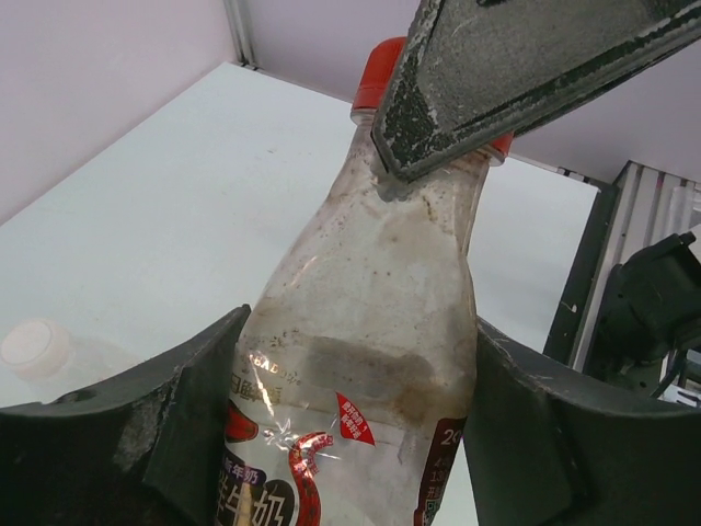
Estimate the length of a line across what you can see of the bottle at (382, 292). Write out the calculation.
Real span ≈ 5.2 cm
Endpoints: (271, 276), (474, 306)
Span in pixels = √((474 − 271)² + (306 − 276)²) = 205 px
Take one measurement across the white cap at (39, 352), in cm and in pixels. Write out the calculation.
Real span ≈ 3.4 cm
Endpoints: (15, 327), (57, 370)
Span in pixels = √((57 − 15)² + (370 − 327)²) = 60 px
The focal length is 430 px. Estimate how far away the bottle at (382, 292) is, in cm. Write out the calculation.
Distance = focal length × real span ÷ span in pixels = 430 × 5.2 ÷ 205 = 10.9 cm
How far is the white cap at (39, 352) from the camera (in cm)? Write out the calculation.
Distance = focal length × real span ÷ span in pixels = 430 × 3.4 ÷ 60 = 24.4 cm
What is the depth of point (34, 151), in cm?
59.9
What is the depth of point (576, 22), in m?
0.082
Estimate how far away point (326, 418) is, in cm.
10.2
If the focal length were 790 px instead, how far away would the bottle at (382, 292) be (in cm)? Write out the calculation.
Distance = focal length × real span ÷ span in pixels = 790 × 5.2 ÷ 205 = 20.0 cm
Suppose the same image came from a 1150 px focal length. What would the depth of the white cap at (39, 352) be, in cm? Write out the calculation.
Distance = focal length × real span ÷ span in pixels = 1150 × 3.4 ÷ 60 = 65.2 cm
